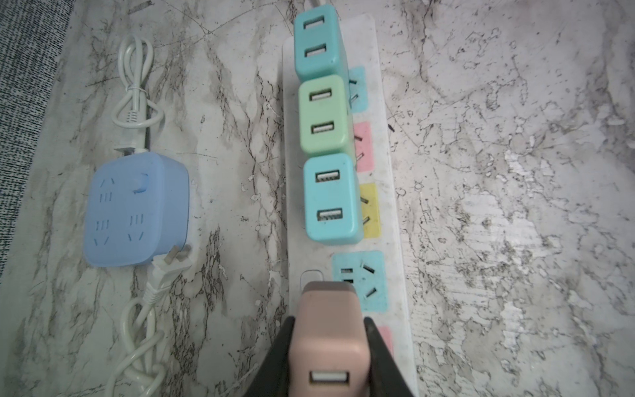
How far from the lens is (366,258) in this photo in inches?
5.45

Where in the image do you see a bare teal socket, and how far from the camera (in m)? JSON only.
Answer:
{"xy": [360, 279], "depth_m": 0.137}

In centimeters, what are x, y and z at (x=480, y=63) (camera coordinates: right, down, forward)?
(11.9, -9.9, 16.9)

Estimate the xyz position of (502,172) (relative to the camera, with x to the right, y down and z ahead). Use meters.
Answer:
(0.124, -0.019, 0.154)

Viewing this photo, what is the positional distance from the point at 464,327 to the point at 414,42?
0.21m

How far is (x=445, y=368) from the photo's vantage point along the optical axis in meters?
0.14

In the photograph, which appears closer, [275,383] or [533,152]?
[275,383]

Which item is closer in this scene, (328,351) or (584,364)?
(328,351)

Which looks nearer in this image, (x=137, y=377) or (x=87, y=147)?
(x=137, y=377)

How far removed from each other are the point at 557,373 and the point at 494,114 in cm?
15.8

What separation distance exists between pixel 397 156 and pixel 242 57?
18.2 centimetres

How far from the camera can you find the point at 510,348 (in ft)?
0.45

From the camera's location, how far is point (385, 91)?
0.603 ft

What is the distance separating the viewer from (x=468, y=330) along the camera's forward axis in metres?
0.14

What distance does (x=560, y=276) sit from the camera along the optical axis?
13.7 centimetres

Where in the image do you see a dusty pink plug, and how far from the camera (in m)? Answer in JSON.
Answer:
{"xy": [326, 302], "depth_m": 0.086}

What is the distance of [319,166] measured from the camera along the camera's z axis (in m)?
0.11

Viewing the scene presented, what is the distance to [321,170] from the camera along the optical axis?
0.359 feet

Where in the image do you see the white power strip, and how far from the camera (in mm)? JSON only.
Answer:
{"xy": [395, 241], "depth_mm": 137}

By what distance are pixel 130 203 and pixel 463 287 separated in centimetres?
27.0
